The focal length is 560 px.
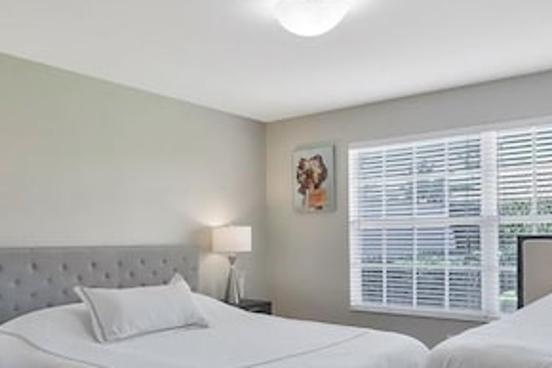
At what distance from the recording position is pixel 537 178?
4339 millimetres

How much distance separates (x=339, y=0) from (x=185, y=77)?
1.78 meters

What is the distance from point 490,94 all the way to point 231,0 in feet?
8.19

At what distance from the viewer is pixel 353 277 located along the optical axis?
517cm

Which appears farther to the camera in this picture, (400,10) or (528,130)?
(528,130)

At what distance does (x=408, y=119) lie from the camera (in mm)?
4939

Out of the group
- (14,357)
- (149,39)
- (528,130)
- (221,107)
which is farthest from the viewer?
(221,107)

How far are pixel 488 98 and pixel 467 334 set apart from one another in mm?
2217

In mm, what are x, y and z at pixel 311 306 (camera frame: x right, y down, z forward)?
(334, 1206, 5391)

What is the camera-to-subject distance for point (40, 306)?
353 cm

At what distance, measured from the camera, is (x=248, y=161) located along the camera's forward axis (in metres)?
5.61

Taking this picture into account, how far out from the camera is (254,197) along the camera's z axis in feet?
18.5

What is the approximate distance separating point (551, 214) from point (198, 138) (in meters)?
2.90

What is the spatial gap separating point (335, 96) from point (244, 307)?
1.97 m

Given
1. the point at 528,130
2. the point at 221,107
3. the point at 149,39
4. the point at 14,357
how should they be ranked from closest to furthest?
the point at 14,357 → the point at 149,39 → the point at 528,130 → the point at 221,107

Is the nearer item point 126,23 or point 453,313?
point 126,23

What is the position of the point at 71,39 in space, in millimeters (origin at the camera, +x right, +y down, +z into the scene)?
(-1242, -861, 3374)

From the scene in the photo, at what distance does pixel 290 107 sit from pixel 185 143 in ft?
3.42

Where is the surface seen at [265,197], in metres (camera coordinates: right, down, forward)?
(-0.12, 0.15, 5.79)

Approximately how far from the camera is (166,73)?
411 cm

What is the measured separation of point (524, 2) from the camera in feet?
10.0

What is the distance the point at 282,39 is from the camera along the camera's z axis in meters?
3.48

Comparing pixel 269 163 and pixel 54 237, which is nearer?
pixel 54 237
